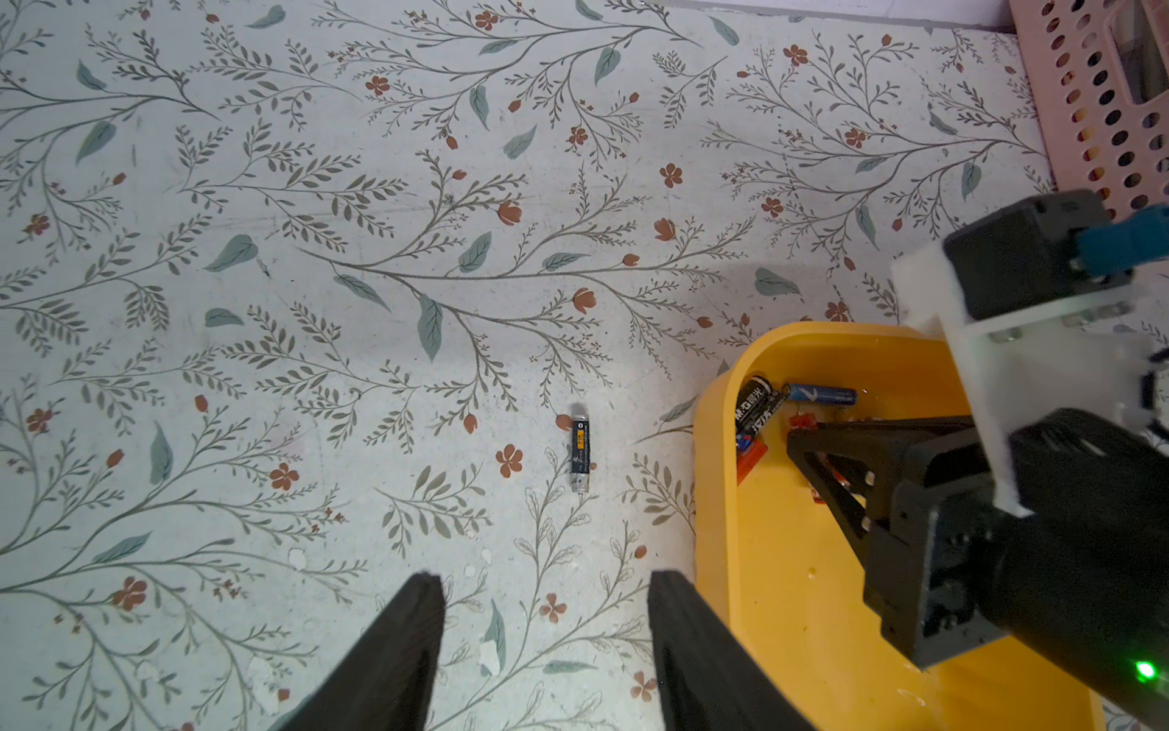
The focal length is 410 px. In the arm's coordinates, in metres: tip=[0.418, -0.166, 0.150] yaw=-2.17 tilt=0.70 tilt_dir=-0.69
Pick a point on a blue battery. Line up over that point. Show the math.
Blue battery: pixel (797, 391)
Going straight down, the gripper lands at: (540, 514)
Offset right in the image ≈ 0.157 m
Offset up in the image ≈ 0.065 m
Image right, in the arm's axes = (cos(yaw), sin(yaw)) = (cos(-2.17), sin(-2.17)) = (-0.564, -0.826)
Image up, in the arm's axes = (-sin(yaw), cos(yaw)) = (0.826, -0.564)
Move = offset right × image right + offset up × image up = 0.157 × (-0.564, -0.826) + 0.065 × (0.826, -0.564) = (-0.035, -0.166) m
New position = tip + move = (0.418, -0.166) + (-0.035, -0.166) = (0.383, -0.332) m
Length of the move = √((-0.035)² + (-0.166)²) = 0.170 m
Lined up to begin with (within 0.02 m)? 0.170 ≥ 0.02, so no
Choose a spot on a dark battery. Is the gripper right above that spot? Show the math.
Dark battery: pixel (757, 391)
Going straight down, the gripper lands at: (540, 514)
Offset right in the image ≈ 0.129 m
Offset up in the image ≈ 0.064 m
Image right, in the arm's axes = (cos(yaw), sin(yaw)) = (cos(-2.17), sin(-2.17)) = (-0.564, -0.826)
Image up, in the arm's axes = (-sin(yaw), cos(yaw)) = (0.826, -0.564)
Move = offset right × image right + offset up × image up = 0.129 × (-0.564, -0.826) + 0.064 × (0.826, -0.564) = (-0.020, -0.143) m
New position = tip + move = (0.418, -0.166) + (-0.020, -0.143) = (0.398, -0.309) m
Length of the move = √((-0.020)² + (-0.143)²) = 0.144 m
Lined up (within 0.02 m)? 0.144 ≥ 0.02, so no
